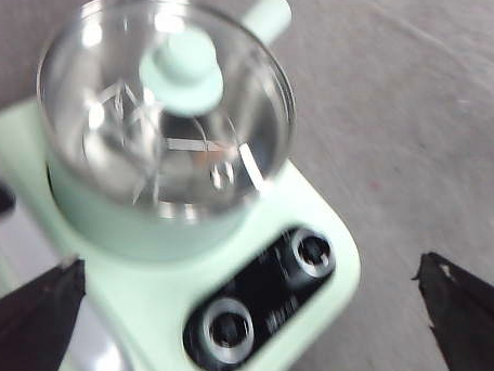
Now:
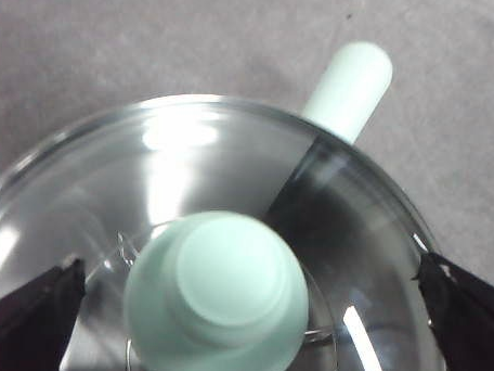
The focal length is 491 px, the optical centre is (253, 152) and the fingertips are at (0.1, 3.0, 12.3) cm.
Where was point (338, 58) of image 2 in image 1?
out of view
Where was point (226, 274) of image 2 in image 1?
[190, 52]
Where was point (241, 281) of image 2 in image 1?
[196, 56]
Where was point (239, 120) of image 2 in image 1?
[198, 15]
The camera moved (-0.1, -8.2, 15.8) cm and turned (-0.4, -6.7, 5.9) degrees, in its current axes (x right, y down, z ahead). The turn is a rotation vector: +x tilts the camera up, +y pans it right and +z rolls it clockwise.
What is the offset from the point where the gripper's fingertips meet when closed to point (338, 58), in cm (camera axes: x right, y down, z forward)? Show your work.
Match in image 1: out of view, so can't triangulate
Depth: about 24.8 cm
Right of the camera = (x - centre x) * depth / focal length = (338 - 253) * 24.8 / 491 = 4.3 cm
Down from the camera = (y - centre y) * depth / focal length = (58 - 152) * 24.8 / 491 = -4.7 cm
From the fingertips = (right, down, depth) - fingertips = (4.3, -4.7, 24.8) - (0.1, 3.0, 12.3) = (4.2, -7.7, 12.5) cm
If I closed now, would that point be between the fingertips? no
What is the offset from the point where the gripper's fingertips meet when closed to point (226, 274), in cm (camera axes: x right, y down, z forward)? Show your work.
Match in image 1: (190, 52)
Lens distortion: small
Without the rotation = (190, 52) rotated by (0.4, 6.7, -5.9) degrees = (238, 53)
Shift in y = 53 - 274 = -221 px
Pixels from centre = 53 - 152 = -99 px
Depth = (focal length * move down - pixels from centre * move ahead) / shift = (491 * (-8.2) - (-99) * 15.8) / (-221) = (-4026.2 - (-1564.2)) / (-221) = -2462 / (-221) = 11.1 cm
Right of the camera = (x - centre x) * depth / focal length = (226 - 253) * 11.1 / 491 = -0.6 cm
Down from the camera = (y - centre y) * depth / focal length = (274 - 152) * 11.1 / 491 = 2.8 cm
From the fingertips = (right, down, depth) - fingertips = (-0.6, 2.8, 11.1) - (0.1, 3.0, 12.3) = (-0.7, -0.2, -1.2) cm
If I closed now, would that point be between the fingertips? yes
